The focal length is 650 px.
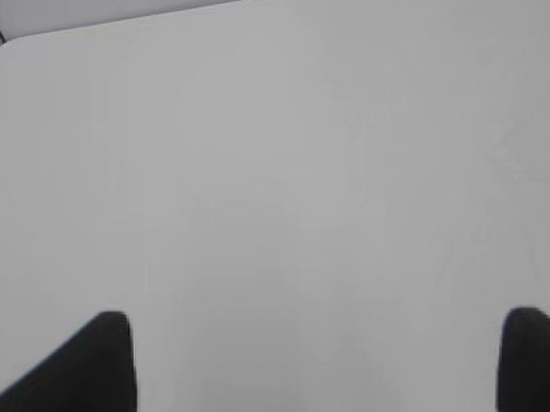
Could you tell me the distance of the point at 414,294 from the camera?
0.43 metres

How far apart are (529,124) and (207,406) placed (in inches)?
12.81

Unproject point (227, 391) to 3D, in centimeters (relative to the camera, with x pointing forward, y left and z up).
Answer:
(40.4, 2.8, -11.1)

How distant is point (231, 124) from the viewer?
57.4cm

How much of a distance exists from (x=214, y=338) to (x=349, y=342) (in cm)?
8.7

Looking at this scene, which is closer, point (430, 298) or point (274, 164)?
point (430, 298)

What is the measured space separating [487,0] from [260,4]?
0.24 meters

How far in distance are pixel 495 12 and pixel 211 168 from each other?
1.063ft

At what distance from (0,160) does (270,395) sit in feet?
1.12

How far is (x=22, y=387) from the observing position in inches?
3.69

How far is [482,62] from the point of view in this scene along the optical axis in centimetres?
58.0

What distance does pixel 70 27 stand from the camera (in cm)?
75.0

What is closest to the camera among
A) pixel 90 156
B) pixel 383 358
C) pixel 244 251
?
pixel 383 358

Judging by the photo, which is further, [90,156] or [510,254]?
[90,156]

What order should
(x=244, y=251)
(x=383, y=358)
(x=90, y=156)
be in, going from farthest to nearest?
1. (x=90, y=156)
2. (x=244, y=251)
3. (x=383, y=358)

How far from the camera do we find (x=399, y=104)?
0.56m

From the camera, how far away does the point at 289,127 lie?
0.56m

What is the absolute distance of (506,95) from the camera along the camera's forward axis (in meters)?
0.55

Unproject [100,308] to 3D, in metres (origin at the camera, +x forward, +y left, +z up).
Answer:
(0.462, 0.119, -0.070)

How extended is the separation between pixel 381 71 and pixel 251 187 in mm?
176

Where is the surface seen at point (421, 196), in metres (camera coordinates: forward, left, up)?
(0.483, -0.108, 0.007)

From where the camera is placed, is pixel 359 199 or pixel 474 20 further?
pixel 474 20

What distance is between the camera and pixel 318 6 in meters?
0.69
